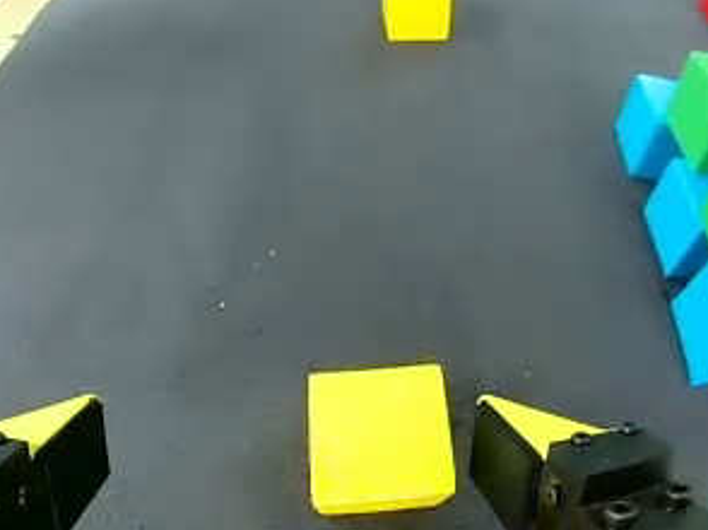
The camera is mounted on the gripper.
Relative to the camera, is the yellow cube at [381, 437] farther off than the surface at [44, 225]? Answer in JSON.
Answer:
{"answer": false}
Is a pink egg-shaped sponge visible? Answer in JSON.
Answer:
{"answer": false}
